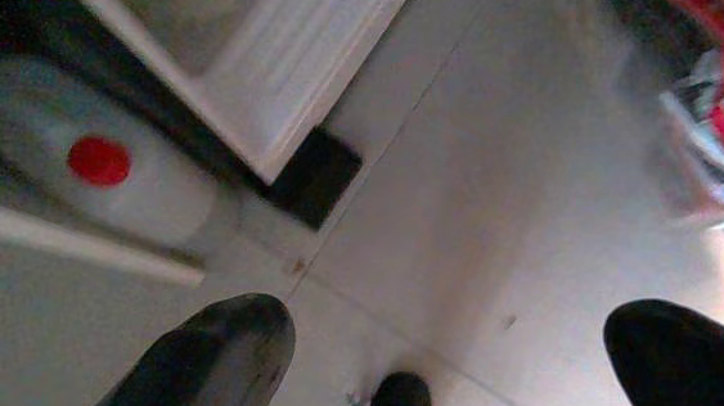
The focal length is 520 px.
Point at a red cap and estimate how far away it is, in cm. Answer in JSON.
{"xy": [98, 159], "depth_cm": 40.8}
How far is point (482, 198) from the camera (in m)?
0.629
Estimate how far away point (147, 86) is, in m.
0.368
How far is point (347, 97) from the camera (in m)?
0.649
